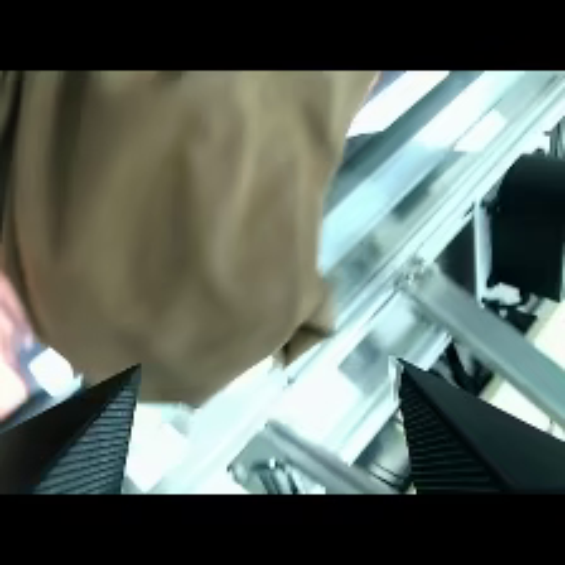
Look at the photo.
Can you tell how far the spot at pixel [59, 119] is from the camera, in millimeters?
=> 256
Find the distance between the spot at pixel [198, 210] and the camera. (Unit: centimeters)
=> 29.6
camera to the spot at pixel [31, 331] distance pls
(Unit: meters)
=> 0.281
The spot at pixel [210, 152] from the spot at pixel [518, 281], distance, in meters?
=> 0.419
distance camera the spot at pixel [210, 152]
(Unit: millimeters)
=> 296
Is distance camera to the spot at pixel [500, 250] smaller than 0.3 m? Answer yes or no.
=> no
